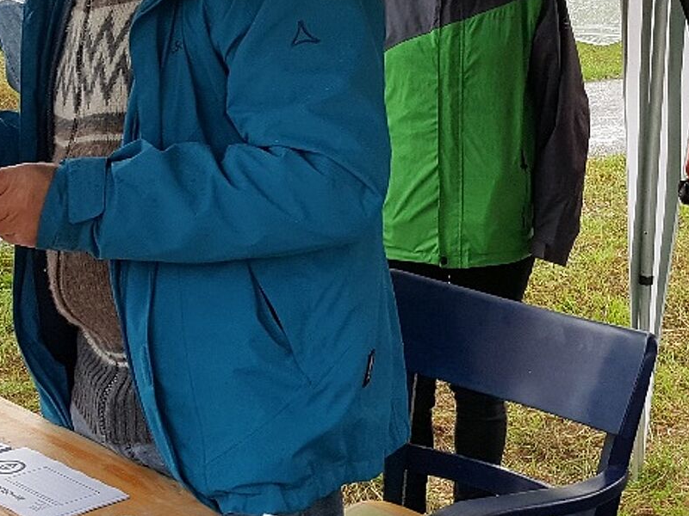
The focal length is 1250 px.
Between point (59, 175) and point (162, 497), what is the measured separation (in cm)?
38

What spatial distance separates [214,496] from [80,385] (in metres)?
0.34

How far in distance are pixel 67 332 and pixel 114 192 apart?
0.43 meters

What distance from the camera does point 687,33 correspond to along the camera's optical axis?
3.22 meters

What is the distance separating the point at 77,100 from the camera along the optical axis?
1596mm

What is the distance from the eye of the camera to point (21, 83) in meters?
1.71

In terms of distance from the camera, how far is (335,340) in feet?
4.73

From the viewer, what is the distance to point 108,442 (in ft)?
5.30

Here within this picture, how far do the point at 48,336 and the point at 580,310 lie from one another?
4044 millimetres

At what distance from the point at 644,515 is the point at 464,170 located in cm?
124

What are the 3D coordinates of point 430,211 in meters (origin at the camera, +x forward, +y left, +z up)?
(3.06, -0.21, 0.12)

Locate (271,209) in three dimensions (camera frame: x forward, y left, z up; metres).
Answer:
(1.31, 0.07, 0.05)

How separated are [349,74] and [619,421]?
29.8 inches

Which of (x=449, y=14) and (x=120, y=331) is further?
(x=449, y=14)

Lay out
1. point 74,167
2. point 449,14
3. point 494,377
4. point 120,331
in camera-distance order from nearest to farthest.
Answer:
1. point 74,167
2. point 120,331
3. point 494,377
4. point 449,14

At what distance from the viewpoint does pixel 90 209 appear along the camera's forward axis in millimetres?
1284

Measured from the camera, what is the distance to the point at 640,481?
382cm

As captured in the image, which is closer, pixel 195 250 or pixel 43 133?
pixel 195 250

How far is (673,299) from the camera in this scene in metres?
5.76

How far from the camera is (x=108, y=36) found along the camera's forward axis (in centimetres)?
154

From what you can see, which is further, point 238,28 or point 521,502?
point 521,502

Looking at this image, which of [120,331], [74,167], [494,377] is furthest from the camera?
[494,377]

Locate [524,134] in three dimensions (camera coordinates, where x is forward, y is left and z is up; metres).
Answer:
(3.05, -0.45, 0.31)
